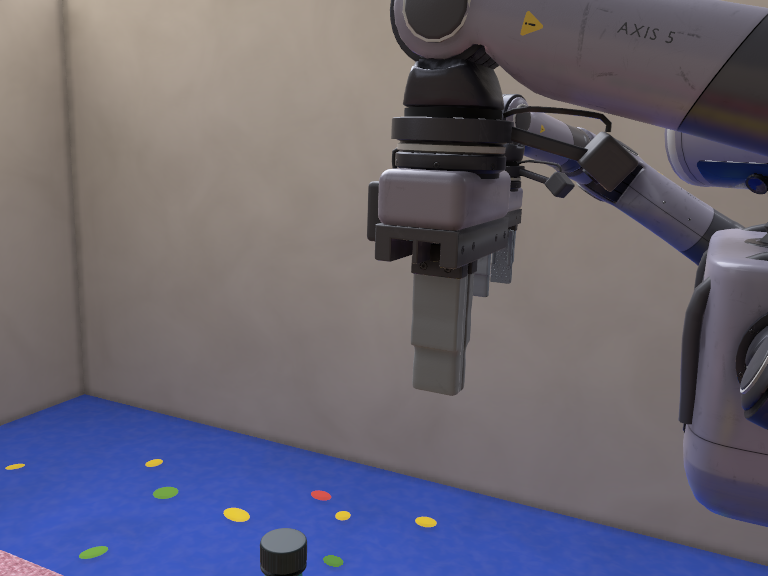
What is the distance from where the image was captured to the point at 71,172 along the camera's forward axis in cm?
311.0

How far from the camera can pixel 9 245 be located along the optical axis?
2.880 metres

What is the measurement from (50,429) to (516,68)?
9.936ft

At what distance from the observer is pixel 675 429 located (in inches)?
85.53

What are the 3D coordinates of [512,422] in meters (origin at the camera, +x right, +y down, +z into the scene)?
(0.441, 0.461, 2.404)

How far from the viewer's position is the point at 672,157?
2.599 feet

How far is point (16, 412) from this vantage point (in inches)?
118.21

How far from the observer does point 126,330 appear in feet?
10.278

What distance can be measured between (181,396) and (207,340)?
31.4cm

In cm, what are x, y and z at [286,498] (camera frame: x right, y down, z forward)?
(-33.7, 72.8, 242.6)

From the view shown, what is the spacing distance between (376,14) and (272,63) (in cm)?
44.8

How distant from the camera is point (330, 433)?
2744mm

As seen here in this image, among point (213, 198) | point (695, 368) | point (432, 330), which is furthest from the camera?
point (213, 198)

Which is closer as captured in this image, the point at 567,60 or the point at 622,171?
the point at 567,60

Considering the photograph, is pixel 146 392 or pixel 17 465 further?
pixel 146 392

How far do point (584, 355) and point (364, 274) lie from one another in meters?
0.821

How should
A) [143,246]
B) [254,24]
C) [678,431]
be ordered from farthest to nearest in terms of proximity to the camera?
[143,246] → [254,24] → [678,431]

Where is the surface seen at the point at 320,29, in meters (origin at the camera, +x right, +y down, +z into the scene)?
(-0.223, -0.909, 2.466)

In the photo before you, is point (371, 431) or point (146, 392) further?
point (146, 392)

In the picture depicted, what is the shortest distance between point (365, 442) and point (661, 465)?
1.056 metres

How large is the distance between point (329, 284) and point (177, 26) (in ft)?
3.855

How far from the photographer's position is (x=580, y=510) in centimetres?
235.2

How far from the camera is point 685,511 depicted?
2.202 metres
